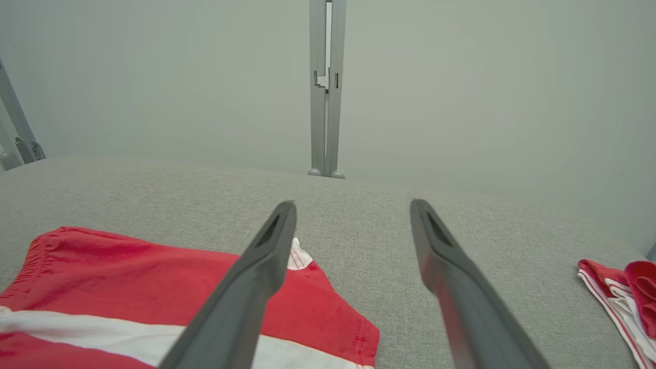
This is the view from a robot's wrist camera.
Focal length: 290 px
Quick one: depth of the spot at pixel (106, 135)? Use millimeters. Looks like 918 mm.
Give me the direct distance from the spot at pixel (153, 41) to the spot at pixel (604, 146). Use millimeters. The distance is about 1168 mm.
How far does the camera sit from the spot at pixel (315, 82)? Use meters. Somewhere near 0.717 m.
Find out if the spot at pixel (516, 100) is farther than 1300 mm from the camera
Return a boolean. false
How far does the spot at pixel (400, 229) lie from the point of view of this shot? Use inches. The depth is 14.3 in.
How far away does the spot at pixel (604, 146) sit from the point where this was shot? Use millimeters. That's 644 mm.
